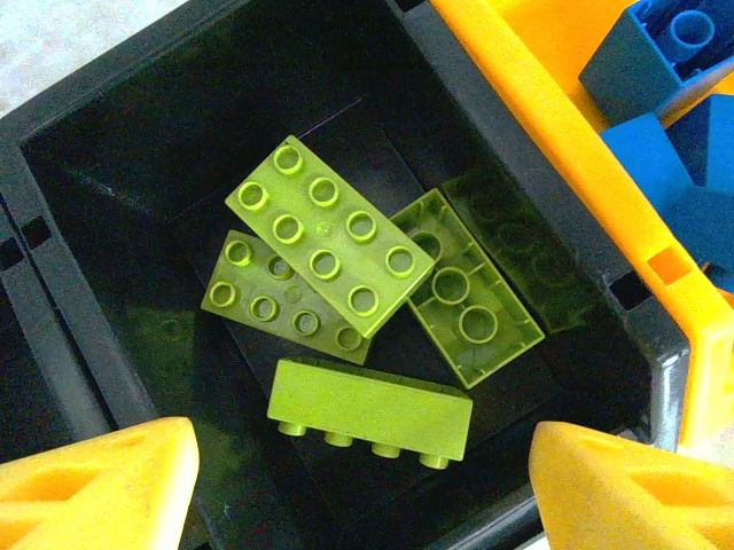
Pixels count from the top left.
Prompt: camera to pixel (413,321) longer than camera to pixel (718,348)? Answer in JSON.
Response: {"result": true}

Prompt: Range to pixel (255,177) (cm)? A rough figure will do. Answer in JSON.
Response: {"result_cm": 14}

Prompt: Which one's further back, pixel (389,453) or pixel (583,163)? Answer in JSON.
Response: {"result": "pixel (389,453)"}

